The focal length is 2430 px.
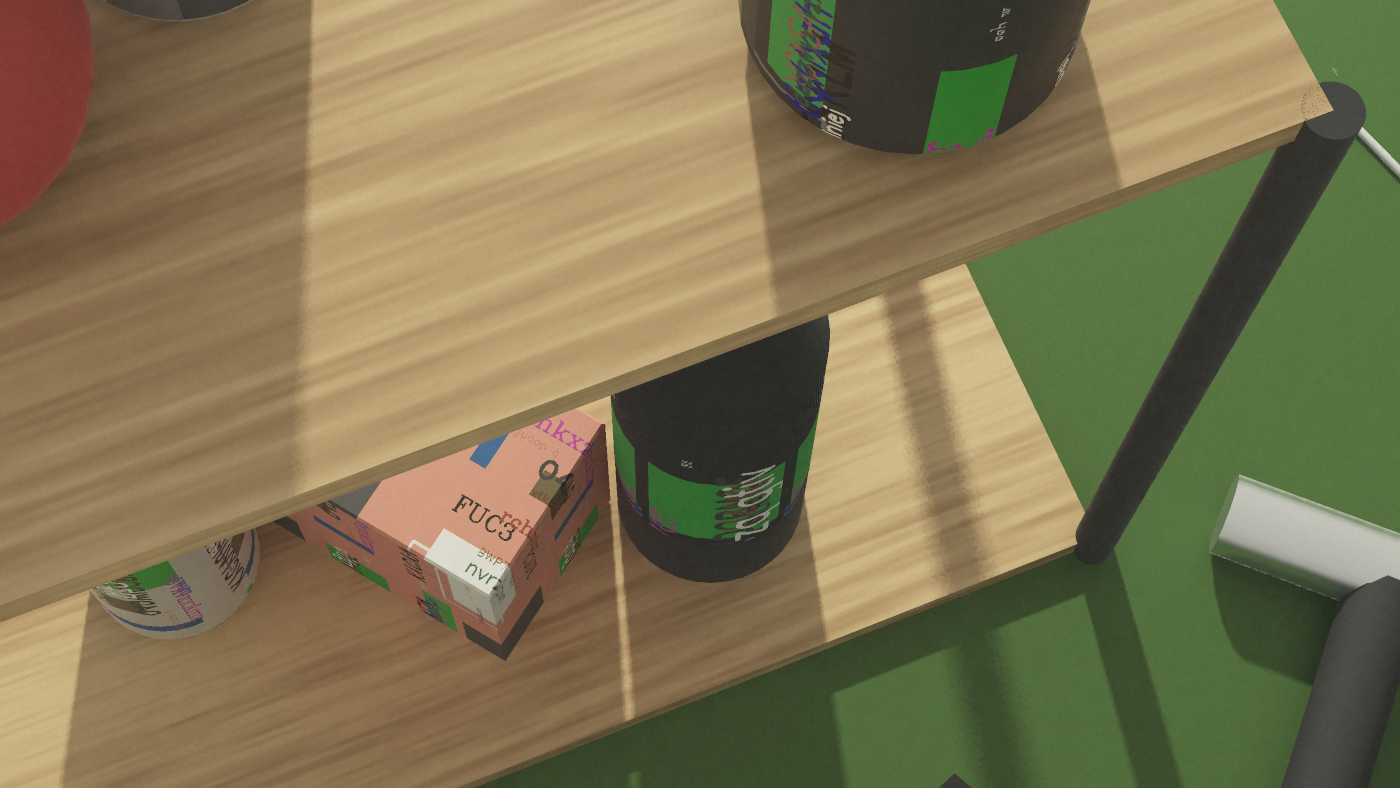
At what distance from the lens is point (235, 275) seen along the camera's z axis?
1.595ft

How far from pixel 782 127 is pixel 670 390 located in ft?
0.482

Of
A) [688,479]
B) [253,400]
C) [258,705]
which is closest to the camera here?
[253,400]

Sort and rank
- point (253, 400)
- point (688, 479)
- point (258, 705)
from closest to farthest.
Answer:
point (253, 400) < point (688, 479) < point (258, 705)

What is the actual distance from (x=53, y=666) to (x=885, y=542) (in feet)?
0.868

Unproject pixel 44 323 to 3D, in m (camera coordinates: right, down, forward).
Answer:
(-0.130, -0.014, 0.482)

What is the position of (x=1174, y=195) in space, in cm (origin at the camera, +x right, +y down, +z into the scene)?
(16.2, -6.8, 83.3)

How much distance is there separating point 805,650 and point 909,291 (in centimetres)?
12.8

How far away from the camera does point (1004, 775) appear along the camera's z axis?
0.761 metres

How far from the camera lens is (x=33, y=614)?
0.766m

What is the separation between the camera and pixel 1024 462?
788 mm

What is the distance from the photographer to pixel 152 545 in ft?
1.530

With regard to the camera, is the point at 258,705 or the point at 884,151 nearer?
the point at 884,151

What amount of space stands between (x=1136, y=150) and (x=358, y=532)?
304 millimetres

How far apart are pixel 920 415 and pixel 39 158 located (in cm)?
39.4

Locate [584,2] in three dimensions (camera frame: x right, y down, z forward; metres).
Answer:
(-0.024, -0.082, 0.509)

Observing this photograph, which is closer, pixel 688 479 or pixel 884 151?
pixel 884 151

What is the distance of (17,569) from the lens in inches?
18.28

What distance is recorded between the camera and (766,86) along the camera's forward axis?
503 millimetres

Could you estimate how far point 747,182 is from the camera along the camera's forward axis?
0.495m

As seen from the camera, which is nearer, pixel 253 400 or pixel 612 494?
pixel 253 400

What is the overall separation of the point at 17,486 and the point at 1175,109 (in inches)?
9.62

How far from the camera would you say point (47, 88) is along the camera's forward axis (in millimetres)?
448
